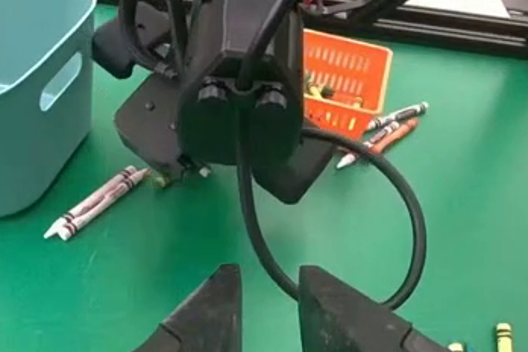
For the TCP to aim directly at the orange basket located at [346, 64], the required in-plane correction is 10.7 cm right and 1.6 cm up.
The hand-frame displacement from the fingertips to the yellow crayon located at [504, 331] is 17.4 cm right, 13.8 cm down and 18.0 cm forward.
